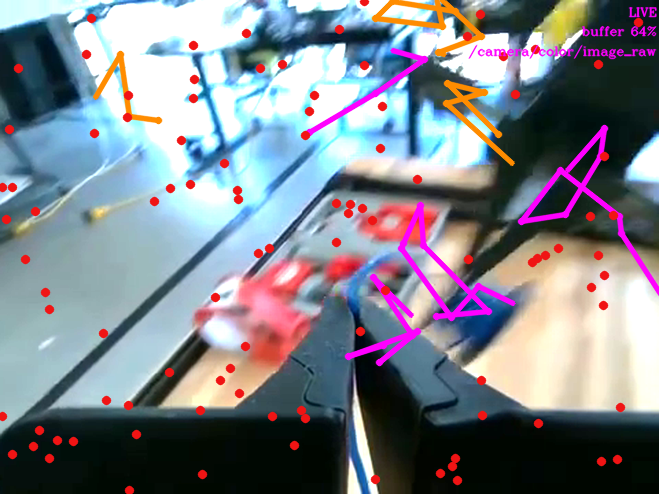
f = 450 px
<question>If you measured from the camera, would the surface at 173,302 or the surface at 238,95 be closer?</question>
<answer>the surface at 173,302</answer>
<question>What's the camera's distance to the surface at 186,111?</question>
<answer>about 12.9 feet</answer>
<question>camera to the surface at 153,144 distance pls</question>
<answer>about 11.6 feet</answer>
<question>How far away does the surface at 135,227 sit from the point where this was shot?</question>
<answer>about 8.2 feet</answer>
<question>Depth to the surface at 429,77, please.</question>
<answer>about 0.9 feet</answer>
